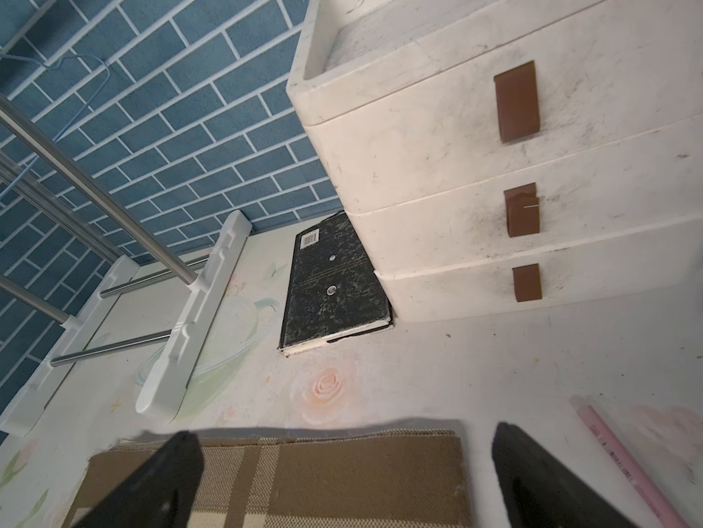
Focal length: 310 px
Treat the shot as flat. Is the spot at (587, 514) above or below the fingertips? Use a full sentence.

The spot at (587, 514) appears below the fingertips in the shot.

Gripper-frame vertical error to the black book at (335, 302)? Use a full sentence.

The up/down offset of the black book at (335, 302) from the tool axis, in the gripper's frame, is 13.4 cm down.

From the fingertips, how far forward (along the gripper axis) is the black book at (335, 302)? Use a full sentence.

The axial distance from the jaws to the black book at (335, 302) is 27.6 cm.

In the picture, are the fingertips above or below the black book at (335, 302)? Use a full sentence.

In the picture, the fingertips are below the black book at (335, 302).

